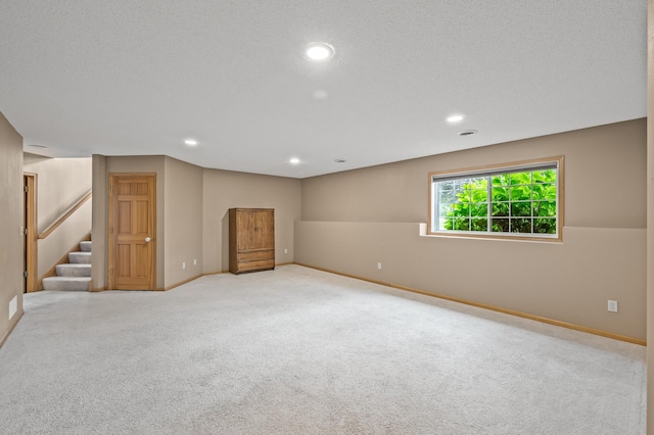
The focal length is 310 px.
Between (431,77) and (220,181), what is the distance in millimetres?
5381

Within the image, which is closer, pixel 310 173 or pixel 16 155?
pixel 16 155

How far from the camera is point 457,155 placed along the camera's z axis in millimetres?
4617

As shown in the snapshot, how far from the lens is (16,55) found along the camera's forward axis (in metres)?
1.89

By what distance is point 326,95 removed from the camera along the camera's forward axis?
2543mm

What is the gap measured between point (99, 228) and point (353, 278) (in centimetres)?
449

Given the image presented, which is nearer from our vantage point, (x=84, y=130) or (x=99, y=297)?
(x=84, y=130)

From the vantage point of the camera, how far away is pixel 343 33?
5.47ft

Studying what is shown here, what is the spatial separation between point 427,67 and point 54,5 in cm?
206

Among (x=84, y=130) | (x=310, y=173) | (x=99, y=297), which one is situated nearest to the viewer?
(x=84, y=130)

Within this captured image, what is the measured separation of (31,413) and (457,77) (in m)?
3.56

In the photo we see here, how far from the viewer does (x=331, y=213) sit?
706cm

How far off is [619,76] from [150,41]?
309cm

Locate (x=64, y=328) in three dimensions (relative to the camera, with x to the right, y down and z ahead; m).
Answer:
(-2.84, 1.20, 3.33)

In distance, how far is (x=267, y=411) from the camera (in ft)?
6.31

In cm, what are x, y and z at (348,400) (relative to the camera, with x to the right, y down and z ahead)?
(15, 121, 203)

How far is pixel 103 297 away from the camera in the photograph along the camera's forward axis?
181 inches

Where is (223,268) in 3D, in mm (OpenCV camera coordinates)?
(-2254, 1099, 6664)

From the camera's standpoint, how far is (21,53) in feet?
6.14

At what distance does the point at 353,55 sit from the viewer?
191cm

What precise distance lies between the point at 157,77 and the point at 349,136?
7.29 ft

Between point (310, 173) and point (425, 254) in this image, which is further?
point (310, 173)

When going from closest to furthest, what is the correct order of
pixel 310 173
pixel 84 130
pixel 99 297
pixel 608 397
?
pixel 608 397 < pixel 84 130 < pixel 99 297 < pixel 310 173
